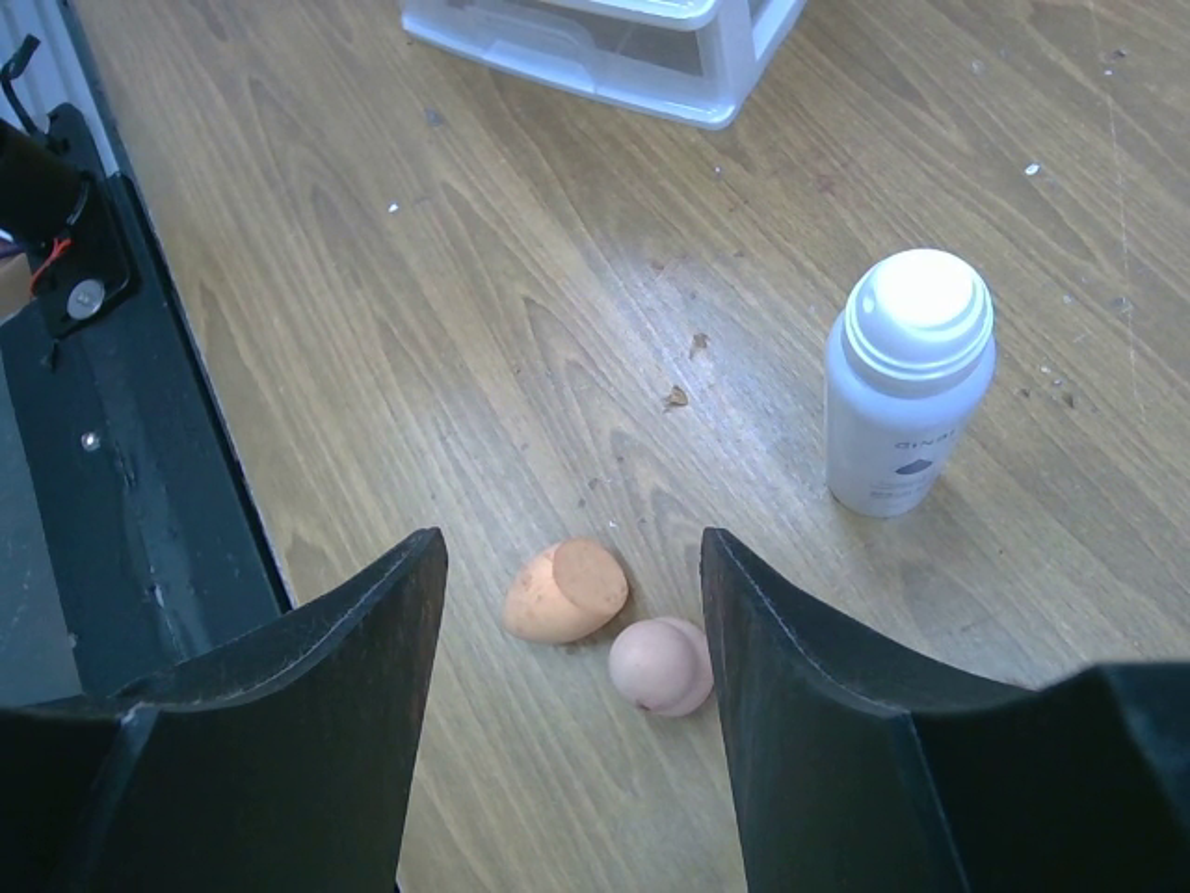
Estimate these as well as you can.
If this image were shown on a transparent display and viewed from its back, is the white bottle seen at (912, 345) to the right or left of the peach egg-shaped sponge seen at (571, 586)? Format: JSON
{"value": "left"}
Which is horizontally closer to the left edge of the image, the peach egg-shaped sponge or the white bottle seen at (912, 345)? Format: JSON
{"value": "the peach egg-shaped sponge"}
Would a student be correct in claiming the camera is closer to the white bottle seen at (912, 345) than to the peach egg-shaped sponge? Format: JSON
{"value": "yes"}
